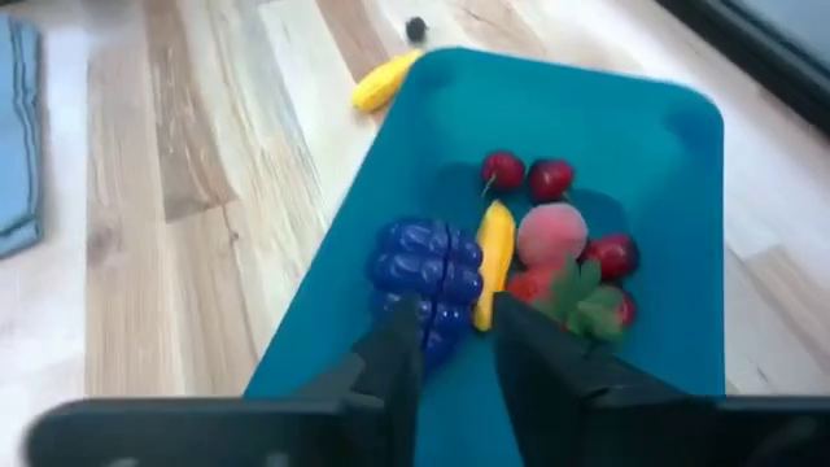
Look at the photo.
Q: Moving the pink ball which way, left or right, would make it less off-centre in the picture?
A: left
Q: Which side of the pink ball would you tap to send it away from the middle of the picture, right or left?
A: left
